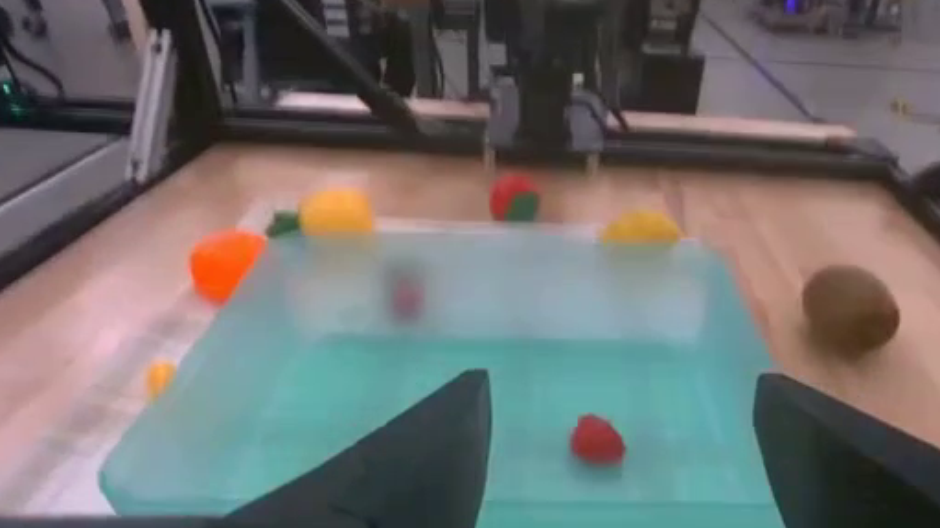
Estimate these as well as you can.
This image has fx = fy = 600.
In the wrist camera, up or down from the end effector centerline, how far is the red cherry at 596,444? Use a full sentence.
Answer: The up/down offset of the red cherry at 596,444 from the tool axis, in the gripper's own frame, is 10.4 centimetres down.
Which way should the end effector shift to line up with the orange pumpkin at 225,252, left or right? Use a full sentence.
Answer: Compared with the jaws, the orange pumpkin at 225,252 is off to the left.
How far forward along the approach axis does the red cherry at 596,444 sit relative to the gripper's fingertips? Use a full sentence.
Answer: The remaining forward travel before the fingers are even with the red cherry at 596,444 is 15.3 centimetres.
